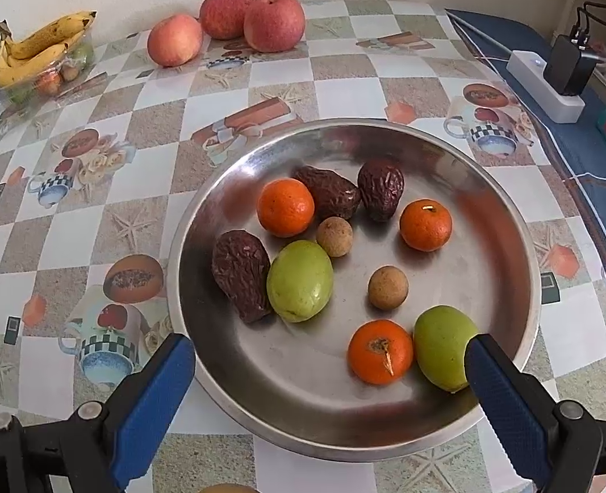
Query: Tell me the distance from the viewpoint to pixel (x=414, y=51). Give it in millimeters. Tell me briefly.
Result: It's about 382 mm away.
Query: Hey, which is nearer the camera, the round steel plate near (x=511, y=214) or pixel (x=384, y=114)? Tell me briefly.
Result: The round steel plate near (x=511, y=214), it seems.
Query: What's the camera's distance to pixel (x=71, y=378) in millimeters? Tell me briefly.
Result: It's about 205 mm away.
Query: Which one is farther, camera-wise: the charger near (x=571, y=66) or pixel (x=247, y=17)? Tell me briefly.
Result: That would be pixel (x=247, y=17).
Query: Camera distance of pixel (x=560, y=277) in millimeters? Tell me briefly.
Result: Pixel (x=560, y=277) sits about 219 mm away.
